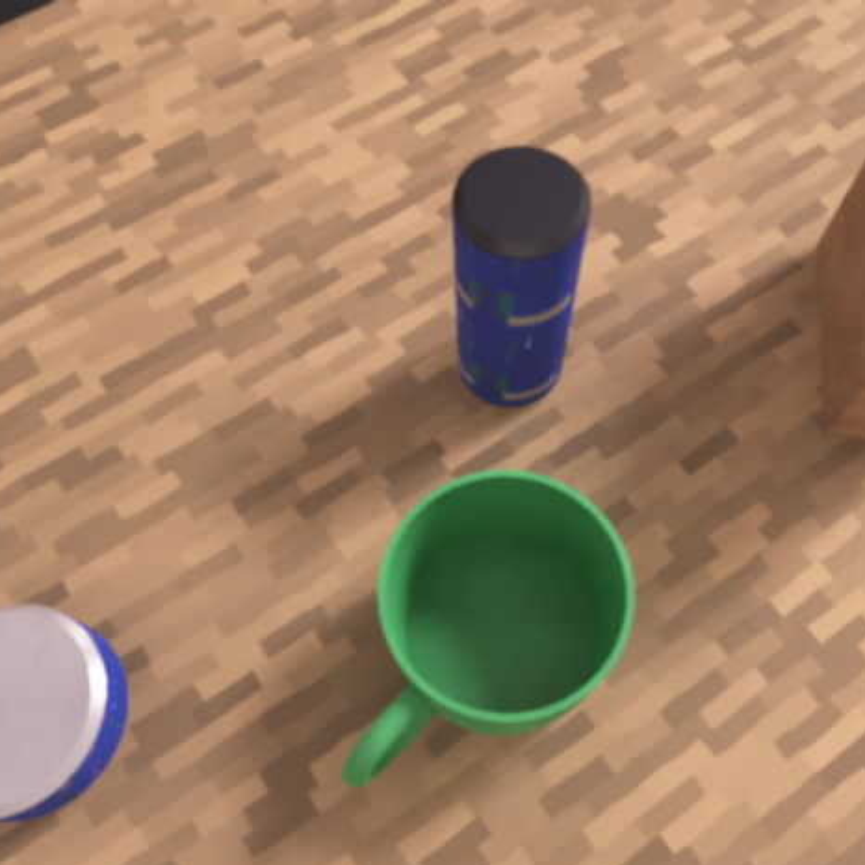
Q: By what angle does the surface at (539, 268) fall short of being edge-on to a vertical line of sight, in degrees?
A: 0
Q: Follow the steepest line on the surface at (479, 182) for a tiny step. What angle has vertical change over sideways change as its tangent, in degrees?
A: 0
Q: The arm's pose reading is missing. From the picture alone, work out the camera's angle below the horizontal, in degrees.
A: 66
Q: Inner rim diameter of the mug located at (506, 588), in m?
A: 0.090
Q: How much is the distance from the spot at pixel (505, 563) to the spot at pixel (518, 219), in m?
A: 0.159
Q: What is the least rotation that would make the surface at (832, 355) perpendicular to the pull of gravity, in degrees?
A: 90
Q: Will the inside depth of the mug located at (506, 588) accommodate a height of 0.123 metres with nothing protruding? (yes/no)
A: no
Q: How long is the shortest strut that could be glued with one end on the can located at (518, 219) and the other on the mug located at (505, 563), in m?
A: 0.062
